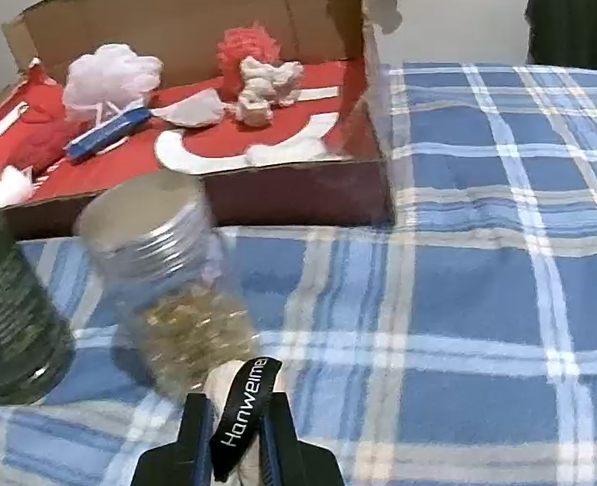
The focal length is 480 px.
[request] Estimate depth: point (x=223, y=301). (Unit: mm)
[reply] 152mm
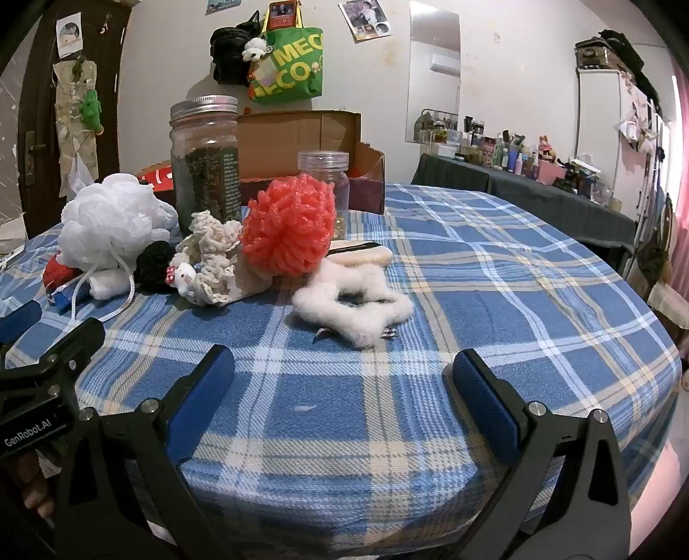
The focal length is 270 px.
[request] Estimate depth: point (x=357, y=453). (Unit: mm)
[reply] 73mm
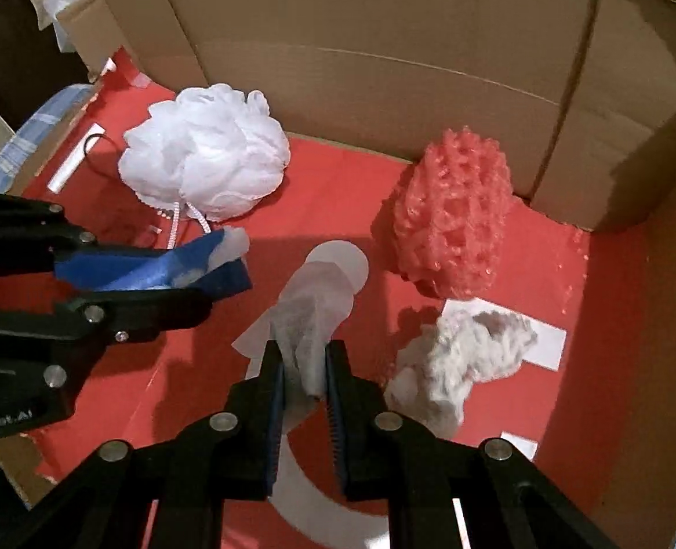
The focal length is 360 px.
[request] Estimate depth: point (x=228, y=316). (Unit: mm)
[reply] 170mm
